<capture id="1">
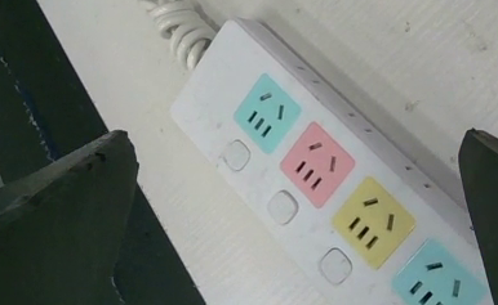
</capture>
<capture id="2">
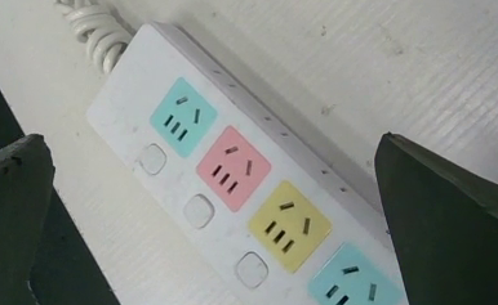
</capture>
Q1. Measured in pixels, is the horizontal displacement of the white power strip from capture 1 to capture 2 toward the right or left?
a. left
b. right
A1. a

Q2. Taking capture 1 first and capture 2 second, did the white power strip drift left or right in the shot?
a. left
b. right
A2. a

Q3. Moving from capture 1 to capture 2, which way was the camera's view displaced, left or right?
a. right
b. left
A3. a

